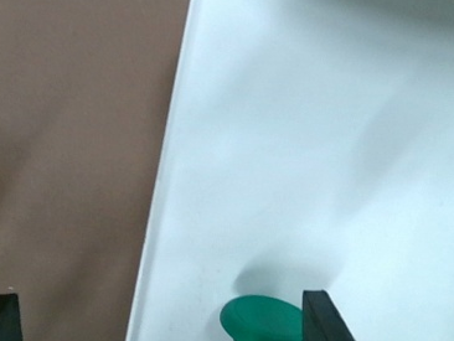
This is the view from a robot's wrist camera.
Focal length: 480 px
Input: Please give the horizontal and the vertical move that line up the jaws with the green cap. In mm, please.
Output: 38mm right / 16mm down
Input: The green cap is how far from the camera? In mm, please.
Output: 181mm
